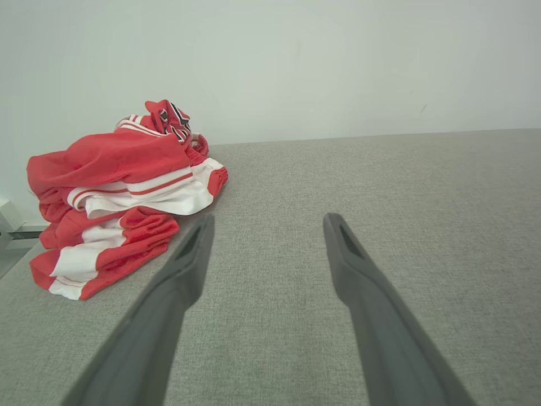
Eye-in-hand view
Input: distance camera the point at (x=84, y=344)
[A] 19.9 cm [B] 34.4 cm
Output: [A] 19.9 cm
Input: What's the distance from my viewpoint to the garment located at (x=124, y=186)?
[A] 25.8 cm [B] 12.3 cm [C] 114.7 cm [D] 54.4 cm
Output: [A] 25.8 cm
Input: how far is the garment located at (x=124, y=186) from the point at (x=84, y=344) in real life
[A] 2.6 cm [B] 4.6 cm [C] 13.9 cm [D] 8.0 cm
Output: [C] 13.9 cm
